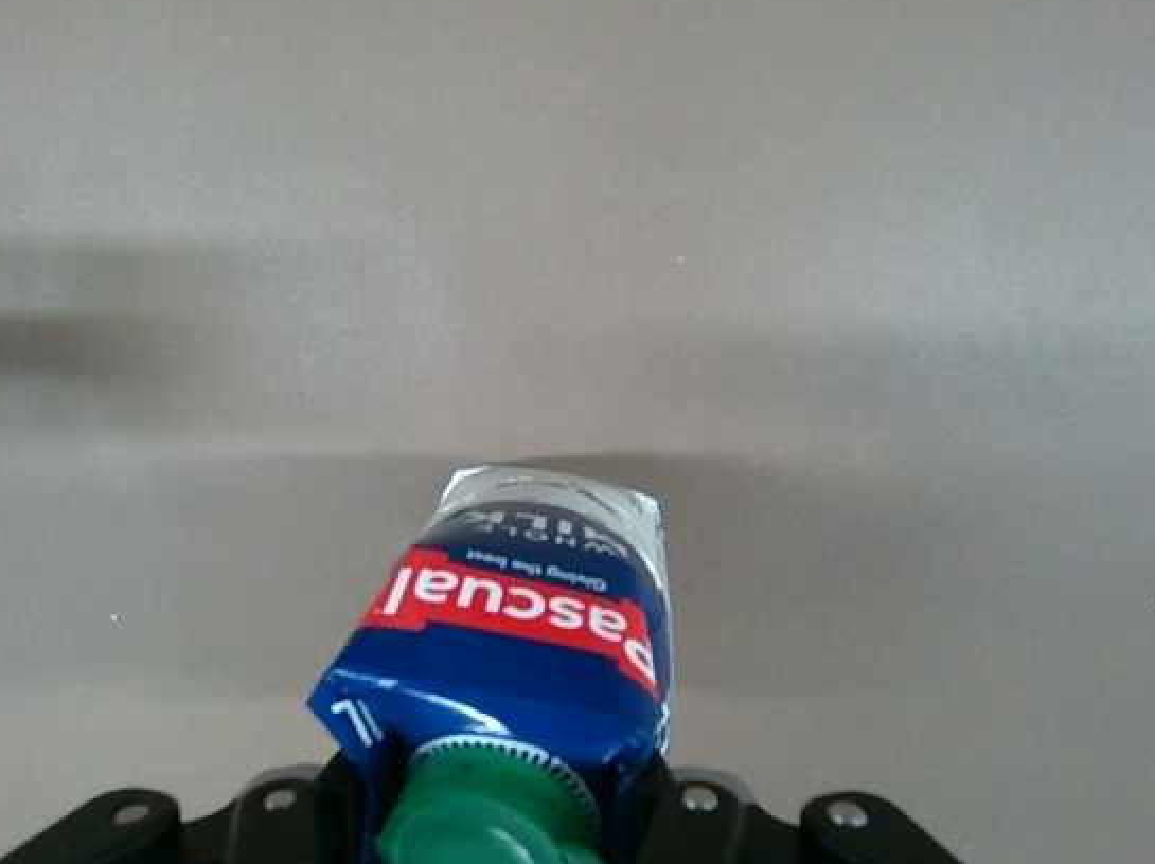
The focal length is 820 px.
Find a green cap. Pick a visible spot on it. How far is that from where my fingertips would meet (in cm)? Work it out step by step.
Where the fingertips would meet: at (506, 761), depth ~ 16.4 cm
Green cap: at (482, 843), depth ~ 11.9 cm
Ahead = object depth - fingertip depth = 11.9 - 16.4 = -4.5 cm
Right of the fingertips ~ -0.1 cm
Down from the fingertips ~ -0.5 cm
Distance = sqrt(ahead**2 + right**2 + down**2) = sqrt((-4.5)**2 + (-0.1)**2 + (-0.5)**2) = 4.5 cm
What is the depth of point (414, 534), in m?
0.340
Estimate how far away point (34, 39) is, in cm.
30.7
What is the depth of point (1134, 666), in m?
0.357
